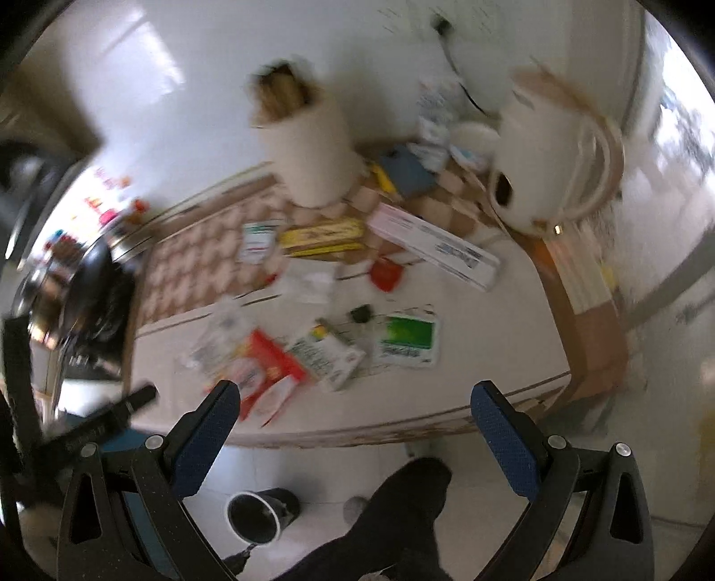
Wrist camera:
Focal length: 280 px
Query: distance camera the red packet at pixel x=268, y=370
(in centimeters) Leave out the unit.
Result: 39
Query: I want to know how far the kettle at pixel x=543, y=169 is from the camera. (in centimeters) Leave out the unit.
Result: 27
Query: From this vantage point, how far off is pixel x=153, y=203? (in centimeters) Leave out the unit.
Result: 59
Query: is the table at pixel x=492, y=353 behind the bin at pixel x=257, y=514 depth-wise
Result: no
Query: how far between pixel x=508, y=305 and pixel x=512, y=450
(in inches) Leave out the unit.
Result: 13
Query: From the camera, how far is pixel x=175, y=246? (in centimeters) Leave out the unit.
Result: 60
